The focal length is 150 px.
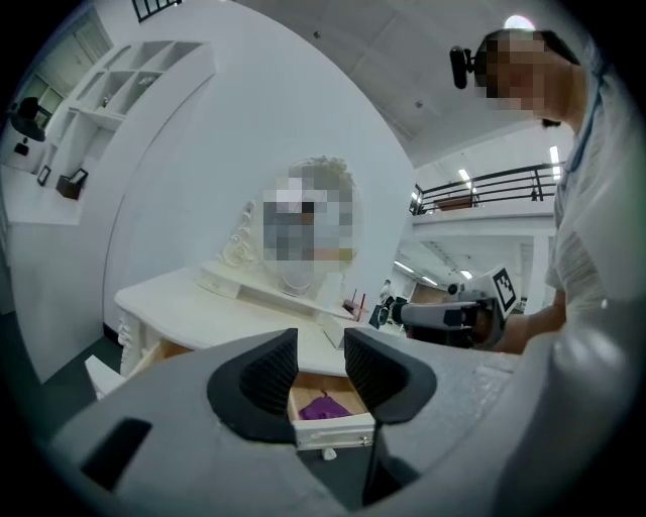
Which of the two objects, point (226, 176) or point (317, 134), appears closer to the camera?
point (226, 176)

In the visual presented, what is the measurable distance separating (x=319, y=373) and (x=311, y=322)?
308mm

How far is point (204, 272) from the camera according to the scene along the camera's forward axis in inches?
20.12

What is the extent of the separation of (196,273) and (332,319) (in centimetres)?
66.4

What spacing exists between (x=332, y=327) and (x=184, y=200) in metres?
0.910

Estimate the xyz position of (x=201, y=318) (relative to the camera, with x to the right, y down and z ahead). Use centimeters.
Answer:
(-34.7, 18.2, 35.3)

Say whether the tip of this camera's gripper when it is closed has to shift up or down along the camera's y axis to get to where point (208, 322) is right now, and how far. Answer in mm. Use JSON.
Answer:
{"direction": "down", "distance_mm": 138}

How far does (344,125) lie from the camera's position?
0.784 meters

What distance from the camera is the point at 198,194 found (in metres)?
0.585

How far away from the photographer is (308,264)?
70.6 cm

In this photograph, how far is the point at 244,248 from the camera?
65.4 centimetres

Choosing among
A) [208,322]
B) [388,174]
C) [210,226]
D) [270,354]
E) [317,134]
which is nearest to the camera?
[270,354]

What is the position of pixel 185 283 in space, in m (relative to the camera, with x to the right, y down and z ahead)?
(-0.532, 0.108, 0.470)

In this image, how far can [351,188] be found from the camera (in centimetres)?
80.8

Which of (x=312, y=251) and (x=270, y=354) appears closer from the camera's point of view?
(x=270, y=354)

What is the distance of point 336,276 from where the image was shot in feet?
2.417

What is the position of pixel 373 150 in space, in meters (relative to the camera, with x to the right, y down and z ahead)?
(0.344, -0.698, 0.873)

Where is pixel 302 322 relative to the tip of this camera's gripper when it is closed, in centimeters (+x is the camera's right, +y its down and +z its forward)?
(-9.8, 25.0, 54.3)

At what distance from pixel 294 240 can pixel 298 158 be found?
1.429ft

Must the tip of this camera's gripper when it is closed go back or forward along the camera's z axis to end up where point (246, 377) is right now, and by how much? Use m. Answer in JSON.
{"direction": "back", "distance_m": 0.054}

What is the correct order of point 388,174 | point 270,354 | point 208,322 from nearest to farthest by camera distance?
point 270,354 < point 208,322 < point 388,174

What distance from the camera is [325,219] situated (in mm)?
806

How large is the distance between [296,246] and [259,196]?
12.05 inches

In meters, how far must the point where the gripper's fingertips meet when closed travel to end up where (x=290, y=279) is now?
0.575

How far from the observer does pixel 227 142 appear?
602 mm

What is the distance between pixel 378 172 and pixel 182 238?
1176mm

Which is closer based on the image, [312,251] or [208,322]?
[208,322]
